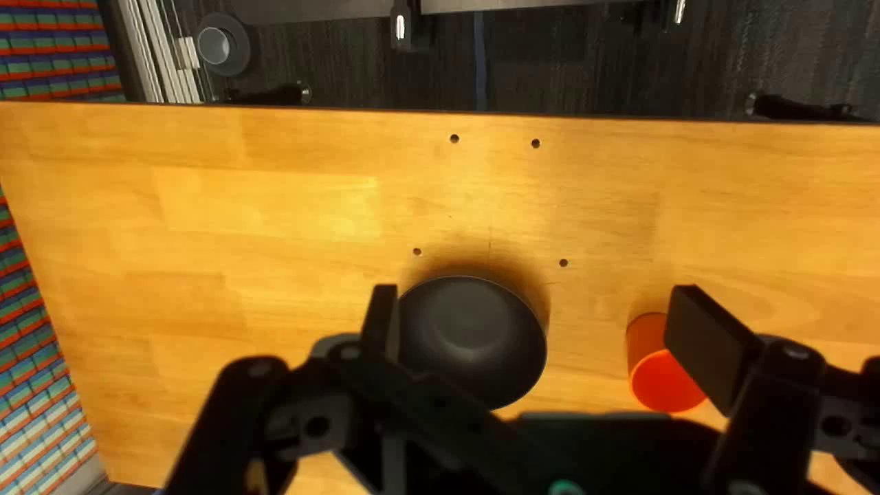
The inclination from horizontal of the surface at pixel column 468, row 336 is 1 degree.
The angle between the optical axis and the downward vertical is 26 degrees.
